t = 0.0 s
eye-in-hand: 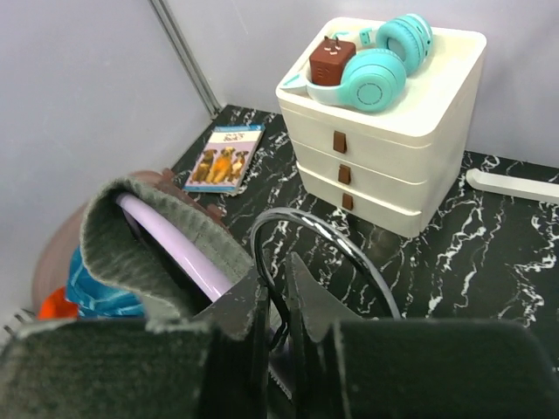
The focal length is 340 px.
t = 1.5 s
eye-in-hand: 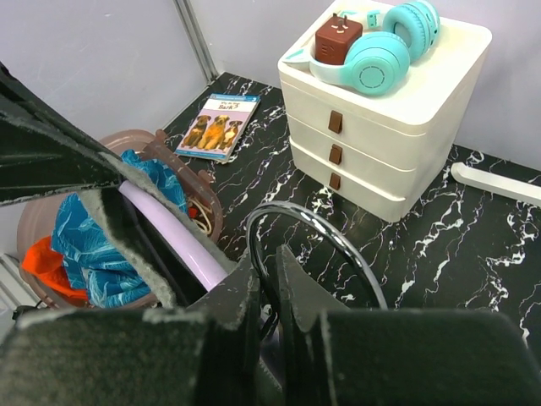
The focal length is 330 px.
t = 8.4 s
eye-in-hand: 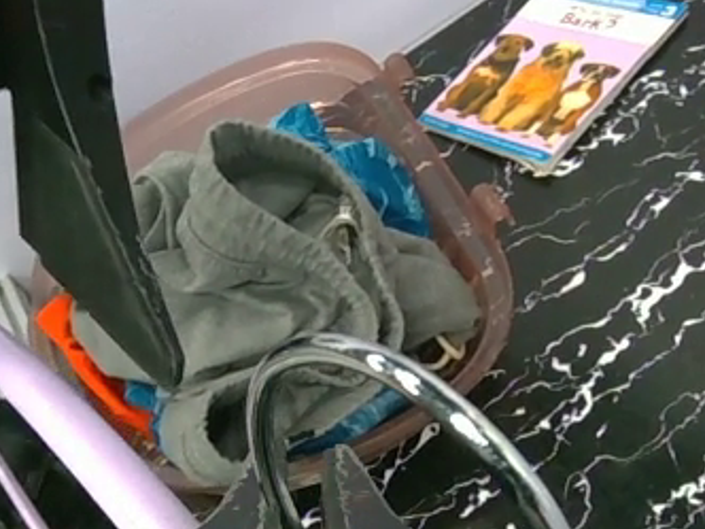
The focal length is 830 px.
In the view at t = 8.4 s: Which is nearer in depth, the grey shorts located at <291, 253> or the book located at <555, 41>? The nearer one is the grey shorts.
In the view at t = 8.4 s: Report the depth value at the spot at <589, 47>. 82.2 cm or so.
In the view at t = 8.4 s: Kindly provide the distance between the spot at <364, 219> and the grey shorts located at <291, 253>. They're about 5.5 cm apart.
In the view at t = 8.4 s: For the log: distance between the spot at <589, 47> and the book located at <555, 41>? roughly 3.6 cm
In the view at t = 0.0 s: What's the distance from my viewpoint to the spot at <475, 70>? Maybe 47.8 cm.
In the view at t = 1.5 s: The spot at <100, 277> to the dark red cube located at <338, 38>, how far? roughly 54.5 cm
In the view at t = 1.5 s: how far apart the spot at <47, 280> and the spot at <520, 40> Approximately 85.5 cm.
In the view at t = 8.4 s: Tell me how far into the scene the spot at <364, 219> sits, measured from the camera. That's 54.3 cm.
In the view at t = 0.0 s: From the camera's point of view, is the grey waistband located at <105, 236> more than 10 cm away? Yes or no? Yes.
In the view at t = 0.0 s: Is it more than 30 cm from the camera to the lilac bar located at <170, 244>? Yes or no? No.
